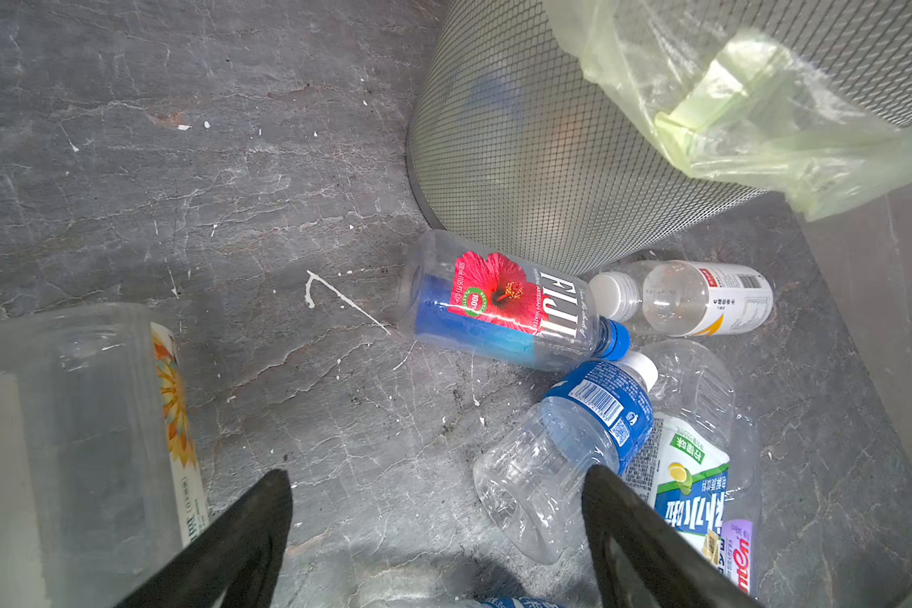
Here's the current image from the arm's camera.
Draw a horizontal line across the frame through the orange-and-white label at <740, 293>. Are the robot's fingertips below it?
Yes.
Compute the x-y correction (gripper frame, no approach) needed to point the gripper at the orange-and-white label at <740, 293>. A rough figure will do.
Move 0.27 metres right and 0.05 metres down.
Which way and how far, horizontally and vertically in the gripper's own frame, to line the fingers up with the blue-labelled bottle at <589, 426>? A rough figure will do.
Move the gripper 0.09 metres right and 0.07 metres down.
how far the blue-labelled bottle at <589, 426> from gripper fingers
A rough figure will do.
0.15 metres, roughly.
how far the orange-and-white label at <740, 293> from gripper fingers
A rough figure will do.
0.35 metres, roughly.
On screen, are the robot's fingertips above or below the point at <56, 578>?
In the photo, the robot's fingertips are above the point at <56, 578>.
